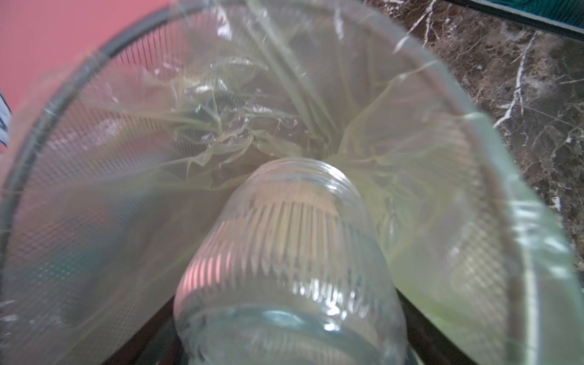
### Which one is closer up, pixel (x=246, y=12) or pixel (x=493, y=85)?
pixel (x=246, y=12)

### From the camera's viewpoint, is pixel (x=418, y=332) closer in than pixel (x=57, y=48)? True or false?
true

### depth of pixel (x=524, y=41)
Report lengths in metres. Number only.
0.354

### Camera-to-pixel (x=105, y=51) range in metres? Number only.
0.127

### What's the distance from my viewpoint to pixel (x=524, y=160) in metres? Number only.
0.321

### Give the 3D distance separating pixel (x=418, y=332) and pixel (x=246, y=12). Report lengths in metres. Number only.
0.155

